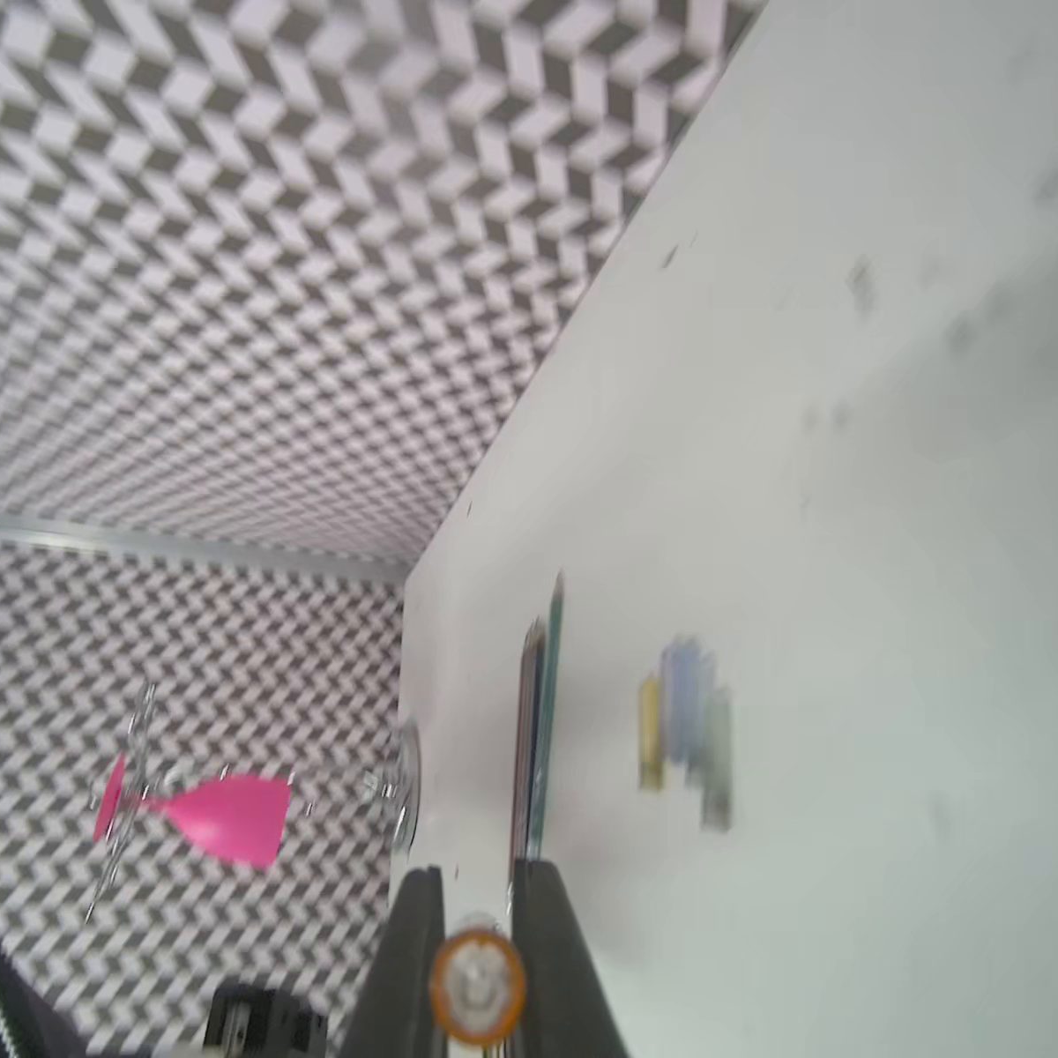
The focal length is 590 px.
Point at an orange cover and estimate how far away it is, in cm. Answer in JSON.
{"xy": [478, 982], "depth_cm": 6.7}
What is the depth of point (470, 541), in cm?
59.1
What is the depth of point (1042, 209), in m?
0.153
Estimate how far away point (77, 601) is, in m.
0.814
